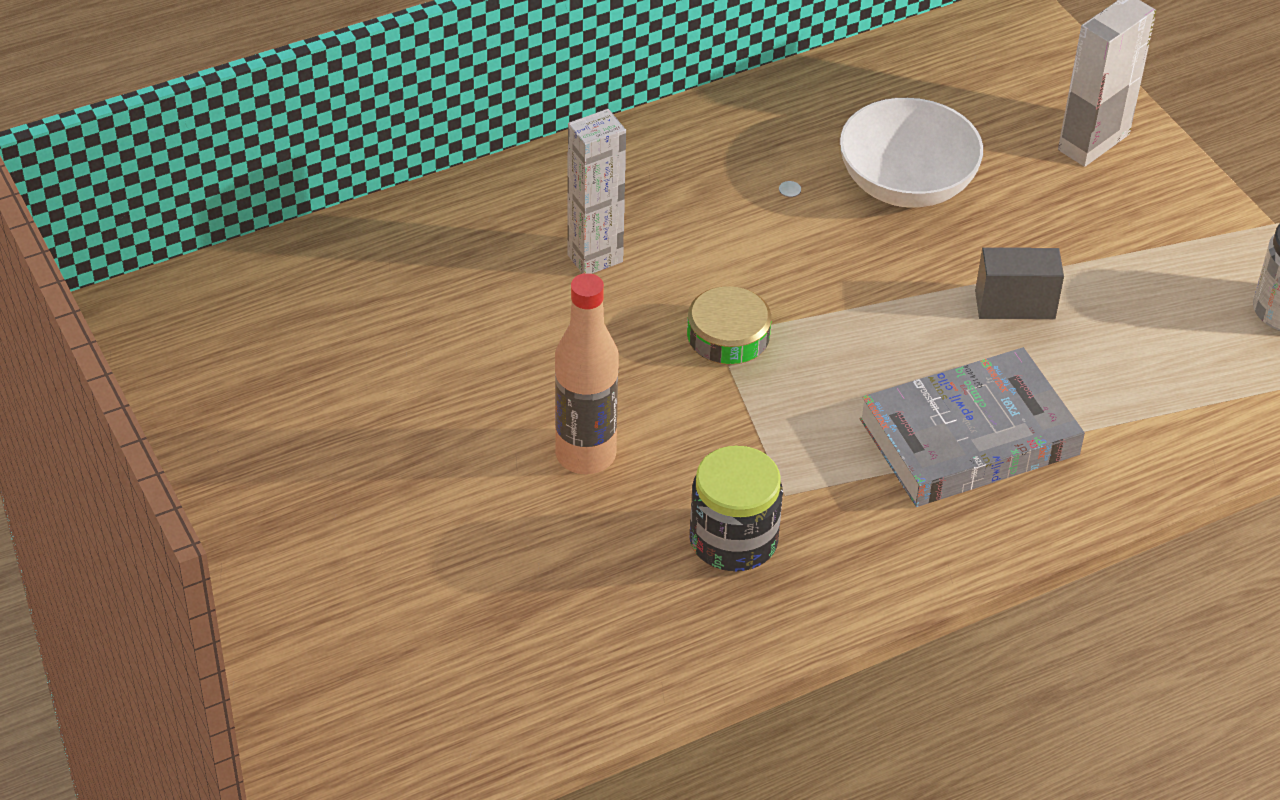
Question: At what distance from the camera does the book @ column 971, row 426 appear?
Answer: 2.5 metres

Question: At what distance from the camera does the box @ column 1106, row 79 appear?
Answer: 2.7 metres

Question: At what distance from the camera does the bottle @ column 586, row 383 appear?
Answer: 2.4 metres

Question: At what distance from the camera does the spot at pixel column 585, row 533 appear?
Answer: 2.5 metres

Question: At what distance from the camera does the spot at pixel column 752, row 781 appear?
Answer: 3.4 metres

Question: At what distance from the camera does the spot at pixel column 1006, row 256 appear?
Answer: 2.6 metres

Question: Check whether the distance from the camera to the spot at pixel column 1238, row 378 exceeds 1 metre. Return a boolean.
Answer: true

